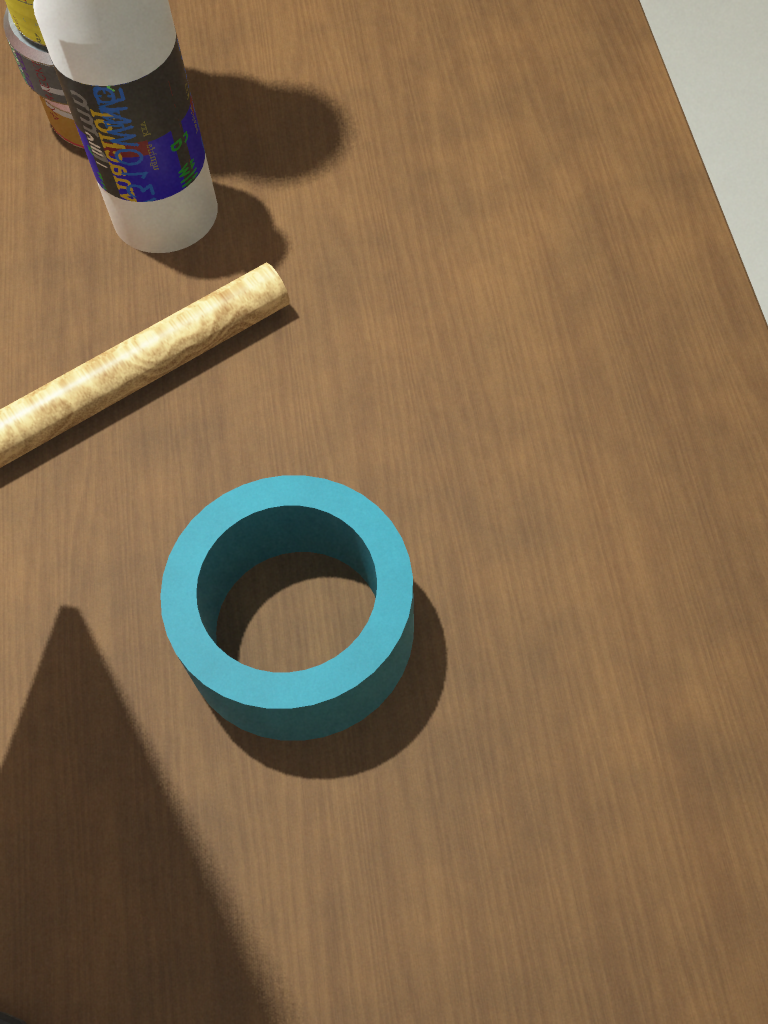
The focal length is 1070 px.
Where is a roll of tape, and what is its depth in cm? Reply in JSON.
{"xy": [260, 537], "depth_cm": 48.7}
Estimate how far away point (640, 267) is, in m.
0.580
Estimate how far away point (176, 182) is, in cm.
55.7
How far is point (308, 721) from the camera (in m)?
0.445
